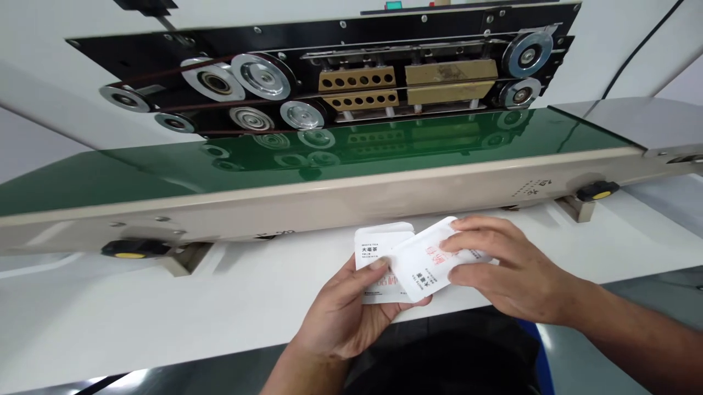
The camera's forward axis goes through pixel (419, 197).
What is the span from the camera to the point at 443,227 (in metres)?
0.17

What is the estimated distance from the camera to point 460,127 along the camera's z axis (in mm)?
276

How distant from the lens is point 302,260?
280 millimetres

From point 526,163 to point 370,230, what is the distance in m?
0.19

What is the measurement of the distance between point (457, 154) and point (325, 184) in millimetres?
270

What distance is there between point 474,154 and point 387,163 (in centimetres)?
18.0

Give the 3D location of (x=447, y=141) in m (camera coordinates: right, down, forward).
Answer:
(0.048, -0.126, 0.296)

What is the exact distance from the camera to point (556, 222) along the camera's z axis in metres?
0.27

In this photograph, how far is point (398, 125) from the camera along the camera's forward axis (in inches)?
10.46

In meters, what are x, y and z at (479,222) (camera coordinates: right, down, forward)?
(0.053, 0.029, 0.154)

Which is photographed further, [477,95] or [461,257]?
[477,95]

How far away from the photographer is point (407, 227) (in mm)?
193

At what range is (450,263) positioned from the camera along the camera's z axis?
15.9 centimetres

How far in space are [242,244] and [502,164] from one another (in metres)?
0.40

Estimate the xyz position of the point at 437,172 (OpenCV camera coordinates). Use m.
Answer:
(0.018, -0.033, 0.170)

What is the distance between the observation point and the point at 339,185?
170mm

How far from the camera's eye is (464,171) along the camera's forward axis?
0.562 feet

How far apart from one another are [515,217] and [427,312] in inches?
8.34

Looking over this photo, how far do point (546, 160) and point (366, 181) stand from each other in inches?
7.07
